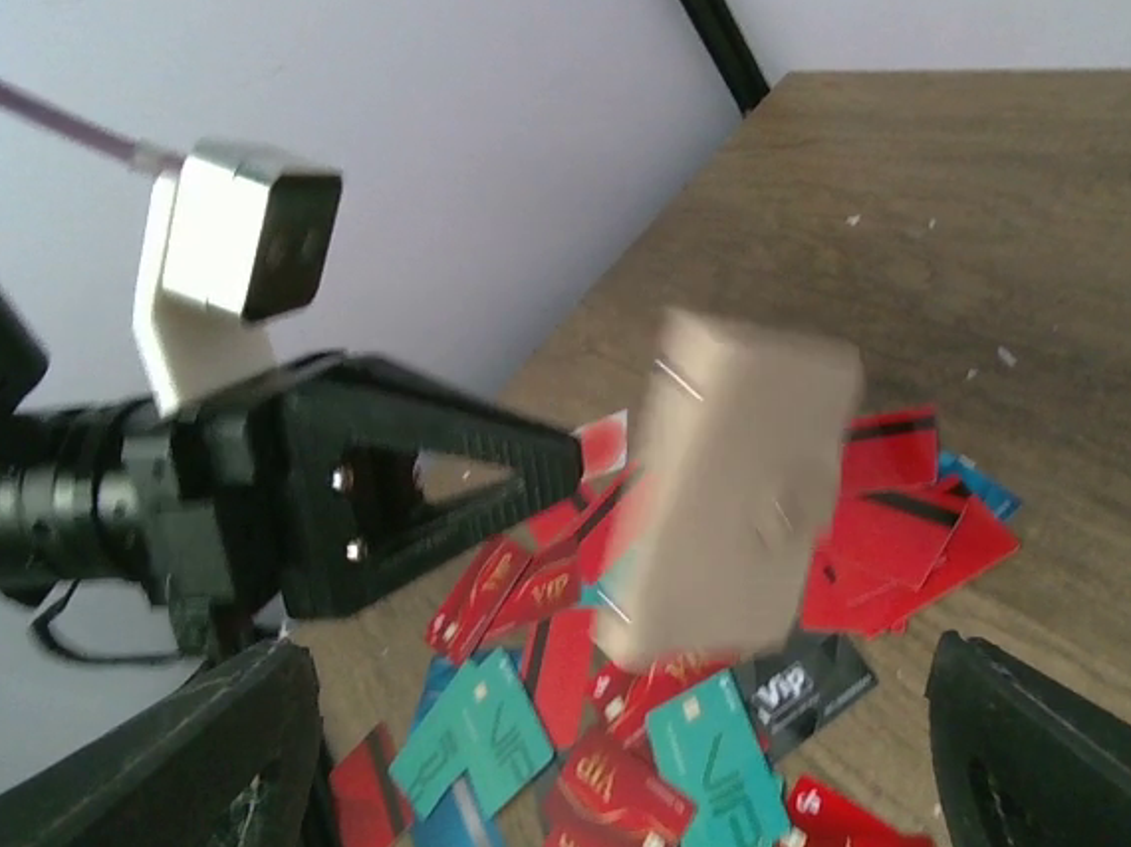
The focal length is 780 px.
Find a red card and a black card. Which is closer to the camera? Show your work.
Red card: pixel (893, 447), depth: about 43.5 cm
Black card: pixel (796, 689), depth: about 38.4 cm
Depths: 38.4 < 43.5
Closer: black card
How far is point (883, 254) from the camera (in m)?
0.53
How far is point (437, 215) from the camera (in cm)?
68.6
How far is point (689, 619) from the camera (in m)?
0.17
